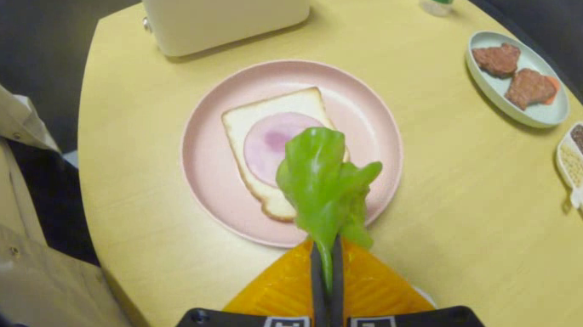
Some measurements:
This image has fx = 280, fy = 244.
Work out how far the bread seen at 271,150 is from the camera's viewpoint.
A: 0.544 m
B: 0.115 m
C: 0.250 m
C: 0.250 m
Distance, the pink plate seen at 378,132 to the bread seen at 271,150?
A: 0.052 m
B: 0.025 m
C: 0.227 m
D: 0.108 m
D: 0.108 m
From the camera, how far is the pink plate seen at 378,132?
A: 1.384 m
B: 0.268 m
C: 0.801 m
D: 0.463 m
B: 0.268 m
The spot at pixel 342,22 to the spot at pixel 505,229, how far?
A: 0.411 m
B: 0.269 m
A: 0.411 m
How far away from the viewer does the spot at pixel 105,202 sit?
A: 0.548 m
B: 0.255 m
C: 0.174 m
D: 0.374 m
B: 0.255 m
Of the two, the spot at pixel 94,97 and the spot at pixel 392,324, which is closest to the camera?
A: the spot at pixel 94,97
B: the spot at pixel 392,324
B: the spot at pixel 392,324
